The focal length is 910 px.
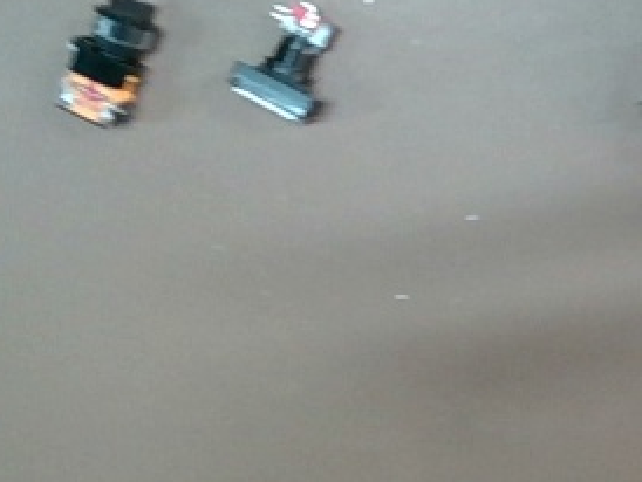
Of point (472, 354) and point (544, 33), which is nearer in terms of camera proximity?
point (544, 33)

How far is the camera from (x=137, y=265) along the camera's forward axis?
61.5 cm

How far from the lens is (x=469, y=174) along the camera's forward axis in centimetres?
55.7

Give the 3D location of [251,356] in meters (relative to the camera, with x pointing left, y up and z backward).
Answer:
(0.043, -0.076, -0.613)

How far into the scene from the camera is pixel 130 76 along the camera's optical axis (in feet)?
1.88

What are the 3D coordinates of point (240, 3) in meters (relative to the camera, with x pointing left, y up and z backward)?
(0.048, 0.146, -0.564)

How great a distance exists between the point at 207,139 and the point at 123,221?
0.259 ft

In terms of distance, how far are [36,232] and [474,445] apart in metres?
0.32

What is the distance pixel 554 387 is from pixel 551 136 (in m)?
0.16

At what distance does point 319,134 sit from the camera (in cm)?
57.1

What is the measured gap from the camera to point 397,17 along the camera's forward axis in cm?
54.6

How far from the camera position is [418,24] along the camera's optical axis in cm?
54.4

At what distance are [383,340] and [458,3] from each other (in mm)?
219

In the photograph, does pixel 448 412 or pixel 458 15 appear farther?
pixel 448 412

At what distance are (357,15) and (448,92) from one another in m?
0.07

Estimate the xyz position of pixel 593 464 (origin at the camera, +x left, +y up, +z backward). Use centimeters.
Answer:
(-17.9, -14.7, -58.0)

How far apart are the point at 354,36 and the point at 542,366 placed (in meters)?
0.24

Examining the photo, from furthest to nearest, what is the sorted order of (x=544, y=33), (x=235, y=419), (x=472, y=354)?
(x=235, y=419), (x=472, y=354), (x=544, y=33)

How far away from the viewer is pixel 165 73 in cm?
58.3

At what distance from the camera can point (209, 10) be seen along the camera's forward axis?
1.867ft

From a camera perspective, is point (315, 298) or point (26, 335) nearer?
point (315, 298)

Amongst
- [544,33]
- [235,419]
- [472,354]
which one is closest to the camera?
[544,33]

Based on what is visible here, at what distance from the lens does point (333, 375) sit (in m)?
0.60
